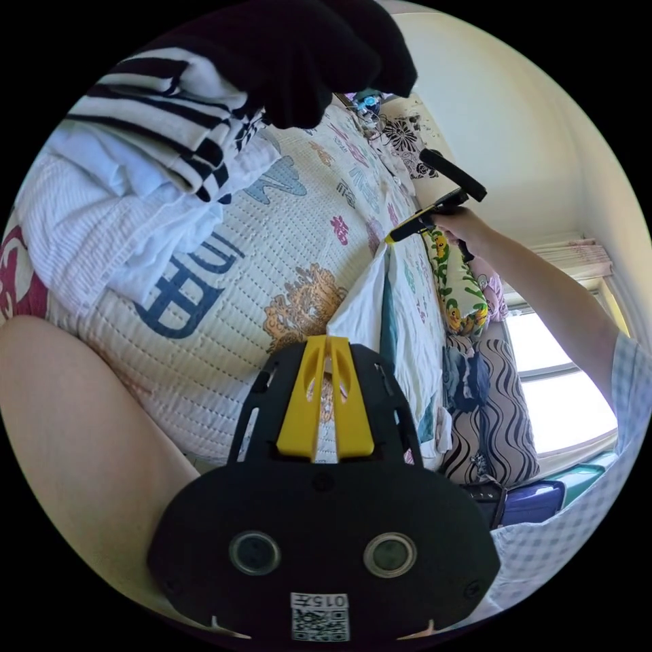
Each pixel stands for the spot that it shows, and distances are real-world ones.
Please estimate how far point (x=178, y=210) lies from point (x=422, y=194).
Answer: 2.678 meters
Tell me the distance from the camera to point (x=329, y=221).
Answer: 0.301 meters
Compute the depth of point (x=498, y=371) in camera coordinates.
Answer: 1.202 meters
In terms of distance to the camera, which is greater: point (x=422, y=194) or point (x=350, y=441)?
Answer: point (x=422, y=194)
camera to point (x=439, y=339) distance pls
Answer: 1.145 meters
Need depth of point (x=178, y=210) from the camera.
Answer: 0.083 meters
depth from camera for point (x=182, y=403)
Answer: 0.112 meters
